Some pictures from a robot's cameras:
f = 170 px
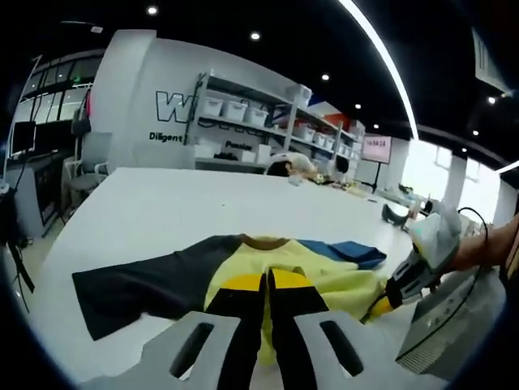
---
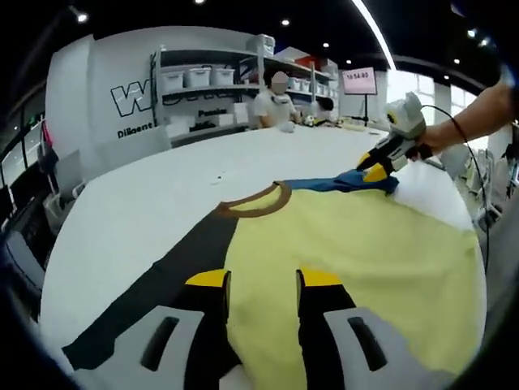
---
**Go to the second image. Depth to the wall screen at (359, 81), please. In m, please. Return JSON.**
{"result_m": 1.546}

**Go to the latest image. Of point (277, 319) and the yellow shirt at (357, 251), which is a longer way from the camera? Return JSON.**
{"result": "yellow shirt at (357, 251)"}

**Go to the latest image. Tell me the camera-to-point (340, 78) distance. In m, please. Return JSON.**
{"result_m": 4.078}

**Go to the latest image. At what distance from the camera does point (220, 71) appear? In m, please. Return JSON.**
{"result_m": 1.774}

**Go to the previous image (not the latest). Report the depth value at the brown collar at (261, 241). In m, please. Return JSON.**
{"result_m": 0.343}

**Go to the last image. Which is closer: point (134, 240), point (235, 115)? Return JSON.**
{"result": "point (134, 240)"}

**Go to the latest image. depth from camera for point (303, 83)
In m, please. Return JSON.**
{"result_m": 2.933}

